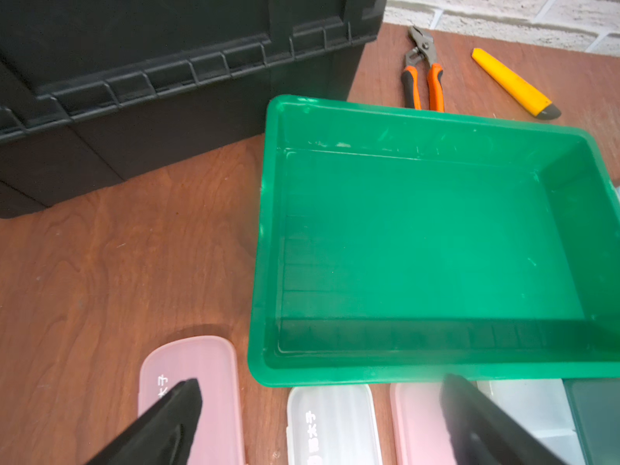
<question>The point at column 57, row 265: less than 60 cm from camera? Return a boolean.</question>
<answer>true</answer>
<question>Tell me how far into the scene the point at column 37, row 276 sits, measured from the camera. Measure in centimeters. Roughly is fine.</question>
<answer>25 cm or so.</answer>
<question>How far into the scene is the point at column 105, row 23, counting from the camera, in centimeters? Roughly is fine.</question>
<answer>Roughly 17 cm.</answer>
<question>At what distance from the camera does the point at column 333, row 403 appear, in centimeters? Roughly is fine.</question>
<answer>Looks like 22 cm.</answer>
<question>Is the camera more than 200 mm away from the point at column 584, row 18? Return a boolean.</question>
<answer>true</answer>
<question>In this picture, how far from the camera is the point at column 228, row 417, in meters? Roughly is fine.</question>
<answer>That's 0.21 m.</answer>
